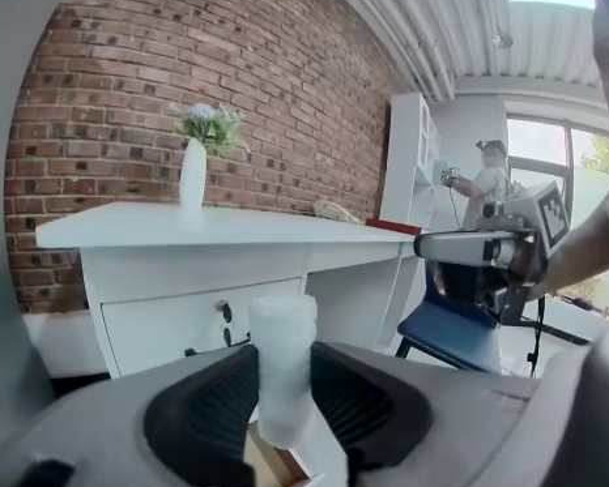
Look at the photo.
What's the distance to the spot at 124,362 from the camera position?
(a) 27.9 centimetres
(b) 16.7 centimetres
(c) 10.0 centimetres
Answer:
b
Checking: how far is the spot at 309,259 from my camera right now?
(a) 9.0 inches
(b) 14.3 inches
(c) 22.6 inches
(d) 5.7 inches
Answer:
b
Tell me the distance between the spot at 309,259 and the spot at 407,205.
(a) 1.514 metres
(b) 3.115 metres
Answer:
a
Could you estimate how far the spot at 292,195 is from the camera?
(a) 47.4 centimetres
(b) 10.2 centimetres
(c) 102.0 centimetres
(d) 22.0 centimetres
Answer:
c
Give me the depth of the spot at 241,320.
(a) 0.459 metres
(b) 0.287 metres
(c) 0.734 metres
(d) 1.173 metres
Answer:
b
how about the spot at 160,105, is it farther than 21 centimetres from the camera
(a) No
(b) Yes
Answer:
b
